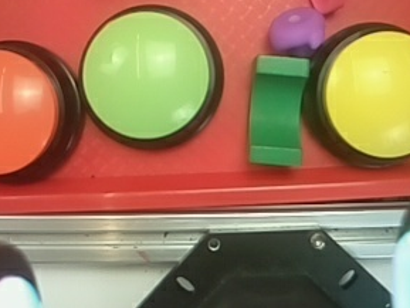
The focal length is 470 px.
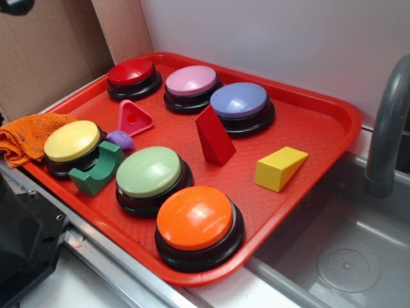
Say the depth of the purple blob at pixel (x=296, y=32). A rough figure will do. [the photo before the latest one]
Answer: The camera is 0.26 m from the purple blob at pixel (x=296, y=32).
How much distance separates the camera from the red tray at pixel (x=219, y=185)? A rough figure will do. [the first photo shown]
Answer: Depth: 0.29 m.
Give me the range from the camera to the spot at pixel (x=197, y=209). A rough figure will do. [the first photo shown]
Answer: I'd estimate 0.29 m.
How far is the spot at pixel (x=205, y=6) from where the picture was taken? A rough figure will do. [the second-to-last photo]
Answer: The spot at pixel (x=205, y=6) sits about 0.29 m away.
